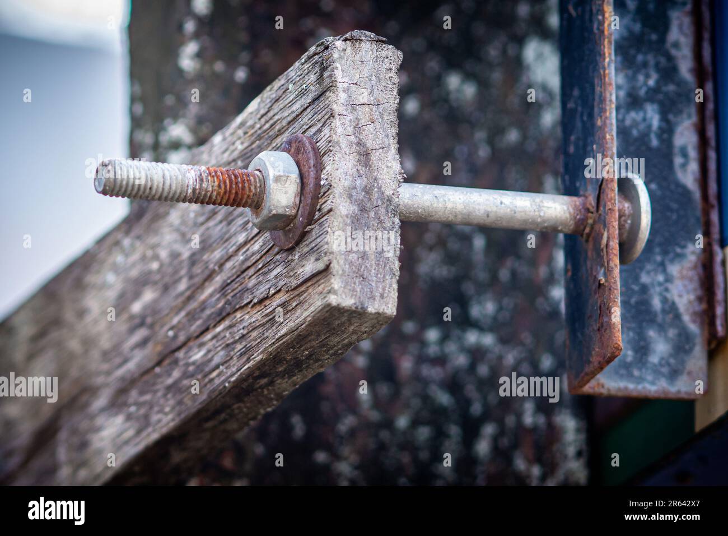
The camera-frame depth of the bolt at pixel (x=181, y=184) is 0.30 m.
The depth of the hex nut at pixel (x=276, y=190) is 0.30 m.
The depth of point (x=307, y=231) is 0.31 m.
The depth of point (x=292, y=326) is 0.31 m.
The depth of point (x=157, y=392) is 0.39 m.
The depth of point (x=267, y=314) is 0.32 m.
